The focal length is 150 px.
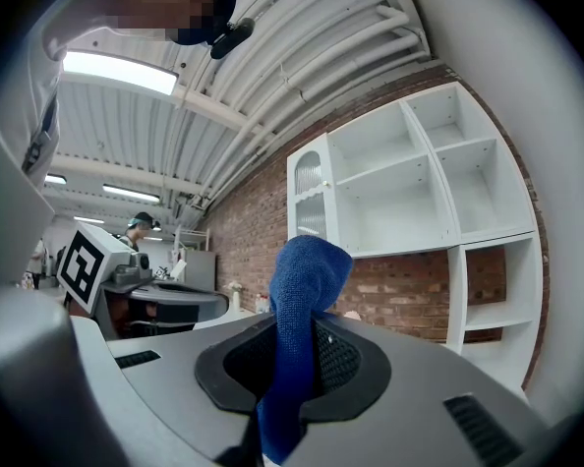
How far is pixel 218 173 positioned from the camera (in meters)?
2.005

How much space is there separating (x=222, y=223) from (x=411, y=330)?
2.747 m

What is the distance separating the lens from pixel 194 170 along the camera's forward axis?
7.603 feet

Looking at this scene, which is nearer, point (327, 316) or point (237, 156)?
point (327, 316)

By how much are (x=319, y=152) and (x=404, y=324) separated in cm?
97.5

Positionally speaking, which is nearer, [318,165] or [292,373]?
[292,373]

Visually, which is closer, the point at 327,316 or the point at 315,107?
the point at 327,316

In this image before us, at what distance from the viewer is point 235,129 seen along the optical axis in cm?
140.7

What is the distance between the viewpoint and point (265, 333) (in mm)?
75

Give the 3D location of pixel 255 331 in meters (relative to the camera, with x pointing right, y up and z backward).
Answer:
(-0.021, -0.054, -0.071)

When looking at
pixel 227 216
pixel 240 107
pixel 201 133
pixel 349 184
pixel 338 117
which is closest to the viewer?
pixel 349 184

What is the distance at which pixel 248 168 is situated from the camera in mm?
1904

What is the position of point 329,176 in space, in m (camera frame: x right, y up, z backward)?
(0.168, 0.256, -0.631)

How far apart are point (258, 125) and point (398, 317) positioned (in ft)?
6.128

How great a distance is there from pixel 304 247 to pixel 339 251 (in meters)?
0.031

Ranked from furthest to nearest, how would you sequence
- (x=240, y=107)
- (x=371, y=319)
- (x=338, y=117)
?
1. (x=240, y=107)
2. (x=338, y=117)
3. (x=371, y=319)

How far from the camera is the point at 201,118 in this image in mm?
1370

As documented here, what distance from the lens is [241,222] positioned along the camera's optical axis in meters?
1.934

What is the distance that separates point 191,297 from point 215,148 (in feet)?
7.958

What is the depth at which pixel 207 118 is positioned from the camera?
54.84 inches

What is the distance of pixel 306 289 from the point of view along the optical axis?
0.096 metres

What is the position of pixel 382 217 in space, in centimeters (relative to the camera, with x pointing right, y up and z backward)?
(45.0, 8.1, -66.6)

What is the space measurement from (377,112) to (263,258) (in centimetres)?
140.2
